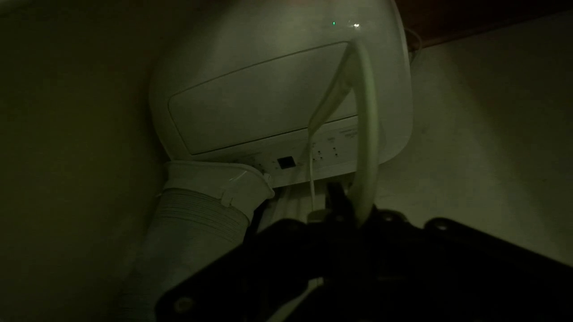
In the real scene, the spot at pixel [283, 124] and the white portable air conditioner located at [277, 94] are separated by 4.7 cm, point to point.
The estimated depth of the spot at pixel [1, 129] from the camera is 35.0 cm.
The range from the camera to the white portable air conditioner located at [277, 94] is 47.2 cm.
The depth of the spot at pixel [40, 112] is 39.3 cm.
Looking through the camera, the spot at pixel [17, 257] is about 36.2 cm away.
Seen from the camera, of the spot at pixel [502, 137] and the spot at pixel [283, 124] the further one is the spot at pixel [502, 137].
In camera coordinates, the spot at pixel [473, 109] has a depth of 68.7 cm.
